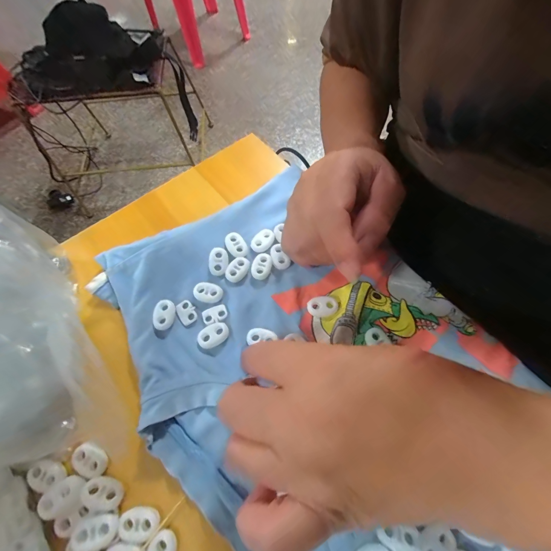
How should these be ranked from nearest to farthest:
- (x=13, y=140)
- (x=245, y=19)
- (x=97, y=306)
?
(x=97, y=306) → (x=13, y=140) → (x=245, y=19)

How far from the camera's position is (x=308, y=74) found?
119.9 cm

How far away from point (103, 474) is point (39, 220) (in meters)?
1.07

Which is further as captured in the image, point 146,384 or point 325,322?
point 325,322

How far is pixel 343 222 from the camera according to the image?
152 mm

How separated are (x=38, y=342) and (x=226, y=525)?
0.15m

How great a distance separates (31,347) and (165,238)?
106 millimetres

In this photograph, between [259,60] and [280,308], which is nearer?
[280,308]

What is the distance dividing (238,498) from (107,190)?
3.603ft

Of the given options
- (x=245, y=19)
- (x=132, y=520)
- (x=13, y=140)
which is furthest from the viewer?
(x=245, y=19)

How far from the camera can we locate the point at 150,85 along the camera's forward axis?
2.121ft

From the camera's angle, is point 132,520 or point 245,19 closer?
point 132,520

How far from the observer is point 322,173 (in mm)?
168

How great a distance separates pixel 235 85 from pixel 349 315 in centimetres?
134.0

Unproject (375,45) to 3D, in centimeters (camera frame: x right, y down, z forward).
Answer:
(9.0, -20.8, 24.6)

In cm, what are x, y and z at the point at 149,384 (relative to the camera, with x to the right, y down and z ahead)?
(-8.1, 7.0, 17.6)

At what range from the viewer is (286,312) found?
204 millimetres

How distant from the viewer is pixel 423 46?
0.632 feet

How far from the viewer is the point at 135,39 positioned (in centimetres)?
67.2

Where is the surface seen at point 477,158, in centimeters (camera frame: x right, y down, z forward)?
(14.6, -8.4, 19.8)

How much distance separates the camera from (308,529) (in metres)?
0.10

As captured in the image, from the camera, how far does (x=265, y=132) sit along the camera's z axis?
106.1 cm

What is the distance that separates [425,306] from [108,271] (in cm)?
23.8
